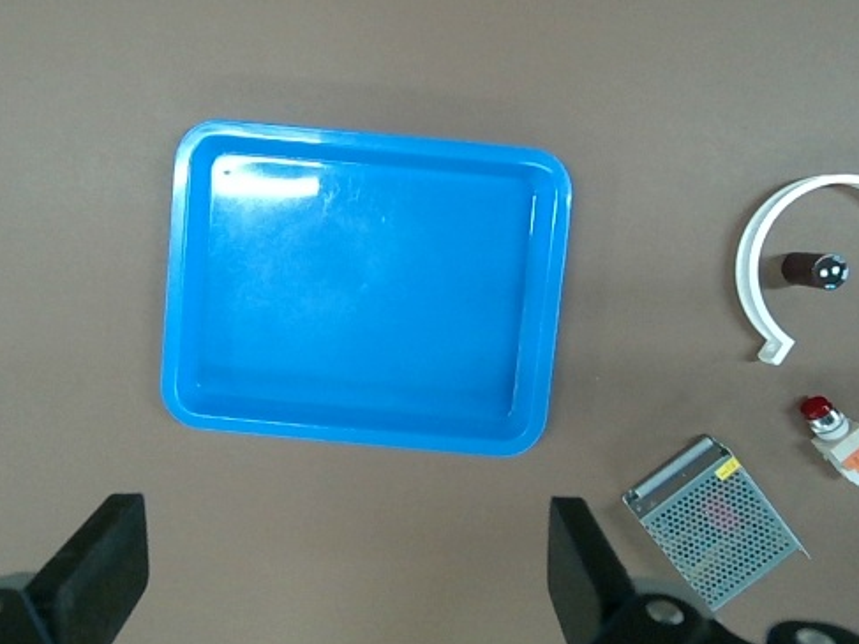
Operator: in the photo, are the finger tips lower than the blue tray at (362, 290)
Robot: Yes.
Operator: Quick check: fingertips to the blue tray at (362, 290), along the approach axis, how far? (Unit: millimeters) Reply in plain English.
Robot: The approach depth from the fingertips to the blue tray is about 447 mm.
